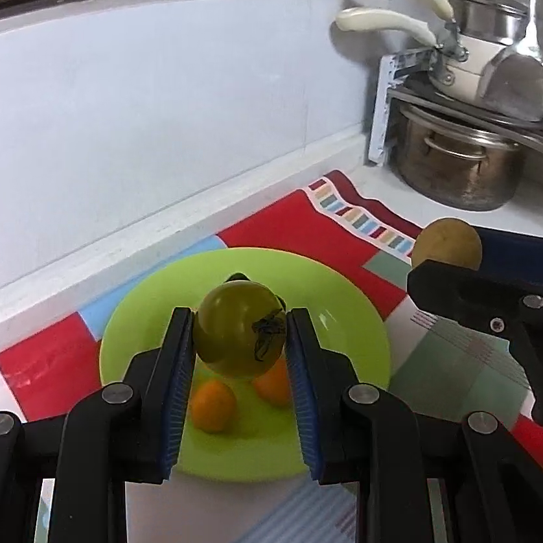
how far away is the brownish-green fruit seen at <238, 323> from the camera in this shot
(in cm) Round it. 10 cm.
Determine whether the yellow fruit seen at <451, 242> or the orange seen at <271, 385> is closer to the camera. The yellow fruit.
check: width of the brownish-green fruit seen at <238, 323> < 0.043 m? Yes.
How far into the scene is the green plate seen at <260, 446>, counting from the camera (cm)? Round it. 22 cm.
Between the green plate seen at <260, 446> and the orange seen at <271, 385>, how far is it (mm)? 41 mm.
